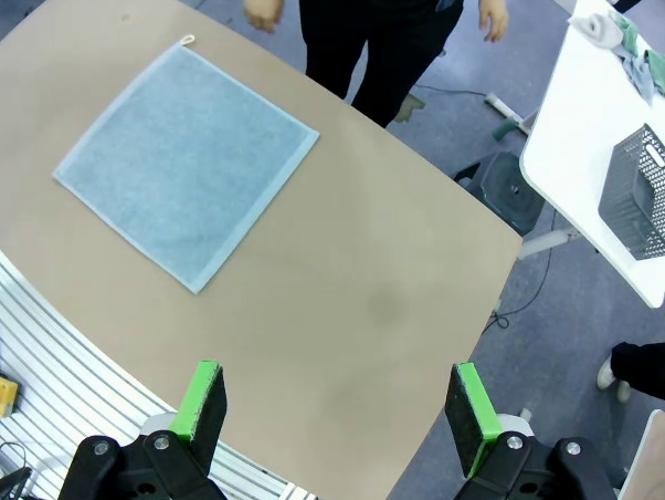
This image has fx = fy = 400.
The range from the camera to point (496, 391) is 162.9 cm.
The range from the camera to point (21, 105) is 57.4 cm.
The range from the camera to point (446, 490) is 148.1 cm.
The range from the camera to point (217, 188) is 62.6 cm.
